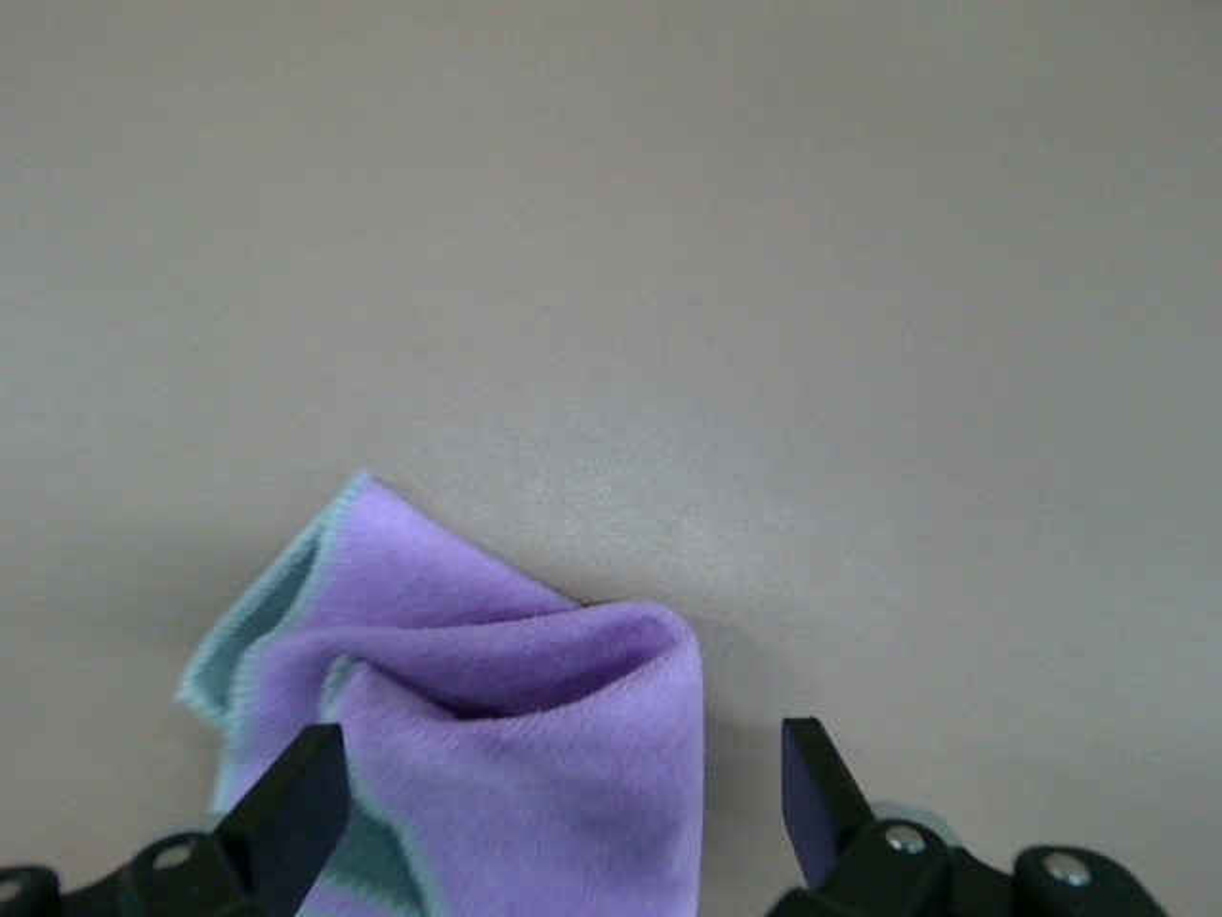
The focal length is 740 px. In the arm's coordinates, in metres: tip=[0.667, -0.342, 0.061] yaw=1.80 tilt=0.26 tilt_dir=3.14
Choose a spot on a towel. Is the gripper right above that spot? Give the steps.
Towel: at (516, 747)
Going straight down, the gripper lands at: (566, 699)
Gap right in the picture ≈ -0.014 m
Gap up in the picture ≈ -0.012 m
Picture right, in the arm's axes = (cos(yaw), sin(yaw)) = (cos(1.80), sin(1.80)) = (-0.227, 0.974)
Picture up, in the arm's axes = (-sin(yaw), cos(yaw)) = (-0.974, -0.227)
Move = gap right × picture right + gap up × picture up = -0.014 × (-0.227, 0.974) + (-0.012) × (-0.974, -0.227) = (0.015, -0.011) m
Goal = tip + move = (0.667, -0.342) + (0.015, -0.011) = (0.682, -0.353) m
Length of the move = √(0.015² + (-0.011)²) = 0.019 m
Lined up (within 0.02 m)? 0.019 < 0.02, so yes
